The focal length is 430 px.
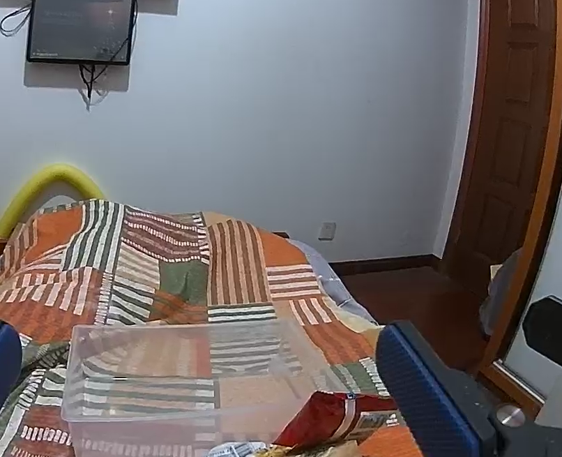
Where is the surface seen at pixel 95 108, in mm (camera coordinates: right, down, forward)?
(-704, -462, 1489)

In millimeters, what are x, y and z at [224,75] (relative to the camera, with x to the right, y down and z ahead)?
(-221, -626, 1672)

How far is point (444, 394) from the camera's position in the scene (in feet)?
0.303

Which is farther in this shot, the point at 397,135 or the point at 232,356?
the point at 397,135

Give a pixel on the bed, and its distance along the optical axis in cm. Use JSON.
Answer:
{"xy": [144, 267], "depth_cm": 76.9}

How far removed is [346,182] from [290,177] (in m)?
0.325

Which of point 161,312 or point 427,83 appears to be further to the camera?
point 427,83

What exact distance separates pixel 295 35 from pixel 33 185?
126.8 cm

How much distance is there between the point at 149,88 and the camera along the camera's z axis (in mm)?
1556

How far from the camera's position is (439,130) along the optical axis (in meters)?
2.303

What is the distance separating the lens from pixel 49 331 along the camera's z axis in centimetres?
47.2

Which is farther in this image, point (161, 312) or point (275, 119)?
point (275, 119)

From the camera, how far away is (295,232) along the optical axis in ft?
6.887

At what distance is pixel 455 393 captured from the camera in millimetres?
91

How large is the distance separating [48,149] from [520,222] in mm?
2225

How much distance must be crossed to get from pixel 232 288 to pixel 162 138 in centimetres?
101.5

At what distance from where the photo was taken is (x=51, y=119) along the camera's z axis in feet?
4.670

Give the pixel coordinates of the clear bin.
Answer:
(193, 379)

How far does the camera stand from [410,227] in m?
2.449
